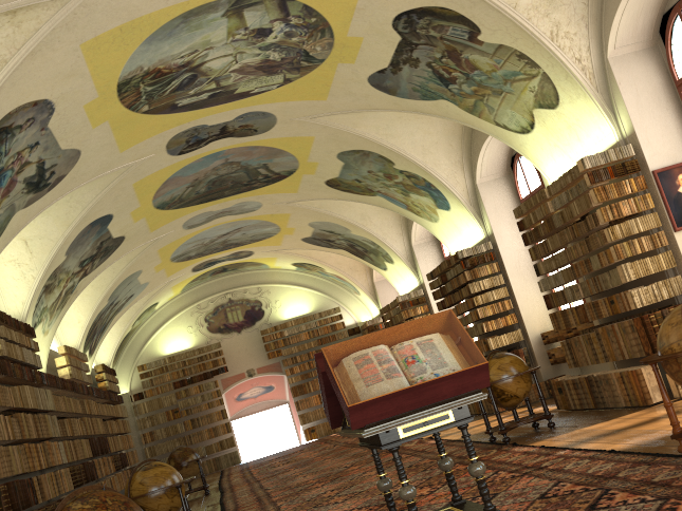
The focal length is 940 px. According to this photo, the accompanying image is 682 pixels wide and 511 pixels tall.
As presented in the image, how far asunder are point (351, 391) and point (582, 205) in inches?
317

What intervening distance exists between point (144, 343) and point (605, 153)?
89.4 ft

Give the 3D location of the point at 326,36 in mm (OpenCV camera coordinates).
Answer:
(-251, -3718, 15753)

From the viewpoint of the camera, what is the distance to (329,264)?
36.9 metres

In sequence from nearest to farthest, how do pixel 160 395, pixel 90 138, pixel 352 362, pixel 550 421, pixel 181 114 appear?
1. pixel 352 362
2. pixel 550 421
3. pixel 90 138
4. pixel 181 114
5. pixel 160 395

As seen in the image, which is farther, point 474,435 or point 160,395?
point 160,395

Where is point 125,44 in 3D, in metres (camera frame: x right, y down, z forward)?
(-3.20, -3.13, 13.82)

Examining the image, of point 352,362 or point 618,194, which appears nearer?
point 352,362

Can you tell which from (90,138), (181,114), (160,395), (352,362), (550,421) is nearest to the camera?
(352,362)

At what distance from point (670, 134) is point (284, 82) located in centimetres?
714

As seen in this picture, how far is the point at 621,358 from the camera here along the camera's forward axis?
49.3 ft

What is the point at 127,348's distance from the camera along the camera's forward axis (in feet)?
125

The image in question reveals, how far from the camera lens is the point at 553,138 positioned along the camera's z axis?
16711mm

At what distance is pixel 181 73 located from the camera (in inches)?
626

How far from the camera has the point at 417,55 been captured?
1632 cm

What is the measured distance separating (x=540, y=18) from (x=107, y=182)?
32.1ft

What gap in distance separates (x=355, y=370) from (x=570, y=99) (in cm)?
887

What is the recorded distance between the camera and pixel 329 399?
9.07 m

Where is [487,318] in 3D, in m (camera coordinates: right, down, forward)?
(3.77, 1.61, 24.09)

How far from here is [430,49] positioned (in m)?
15.9

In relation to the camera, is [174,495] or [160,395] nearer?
[174,495]

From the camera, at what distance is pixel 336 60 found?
55.2 feet

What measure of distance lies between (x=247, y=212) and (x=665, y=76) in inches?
626
